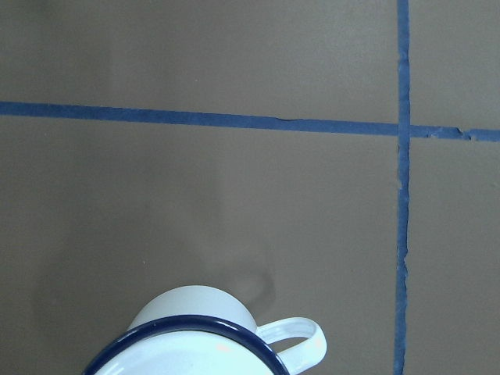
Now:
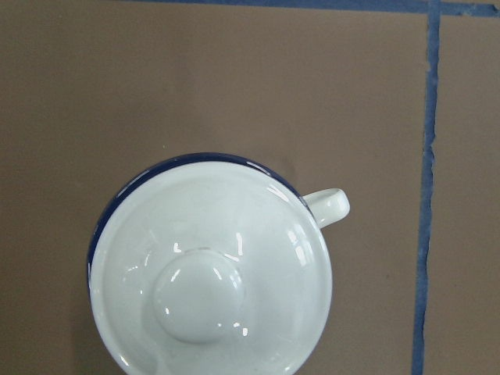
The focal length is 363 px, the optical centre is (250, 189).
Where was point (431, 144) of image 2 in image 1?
[404, 259]
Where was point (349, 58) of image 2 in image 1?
[325, 177]
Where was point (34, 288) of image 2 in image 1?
out of view
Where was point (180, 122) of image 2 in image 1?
[161, 238]
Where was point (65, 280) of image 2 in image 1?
out of view
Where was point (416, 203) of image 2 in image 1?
[391, 316]
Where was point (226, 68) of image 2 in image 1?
[207, 186]
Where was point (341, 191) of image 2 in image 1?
[317, 328]
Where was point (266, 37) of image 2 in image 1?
[247, 157]
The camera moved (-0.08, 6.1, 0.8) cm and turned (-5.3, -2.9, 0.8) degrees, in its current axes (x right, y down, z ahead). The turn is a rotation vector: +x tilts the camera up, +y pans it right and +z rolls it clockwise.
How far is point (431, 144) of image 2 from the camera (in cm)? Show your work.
Match in image 1: (404, 259)
Lens distortion: small
Without the rotation = (404, 259) rotated by (5.3, 2.9, -0.8) degrees = (425, 224)
Parallax in y = 224 − 144 = 80 px
Pixels from centre = 224 − 189 = 35 px
Depth = (focal length × move down − pixels from centre × move ahead) ÷ parallax = (363 × 6.1 − 35 × 0.8) ÷ 80 = (2214.3 − 28) ÷ 80 = 2186.3 ÷ 80 = 27.3 cm
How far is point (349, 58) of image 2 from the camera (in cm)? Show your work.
Match in image 1: (325, 177)
Lens distortion: small
Without the rotation = (325, 177) rotated by (5.3, 2.9, -0.8) degrees = (345, 142)
Parallax in y = 142 − 58 = 84 px
Pixels from centre = 142 − 189 = -47 px
Depth = (focal length × move down − pixels from centre × move ahead) ÷ parallax = (363 × 6.1 − (-47) × 0.8) ÷ 84 = (2214.3 − (-37.6)) ÷ 84 = 2251.9 ÷ 84 = 26.8 cm
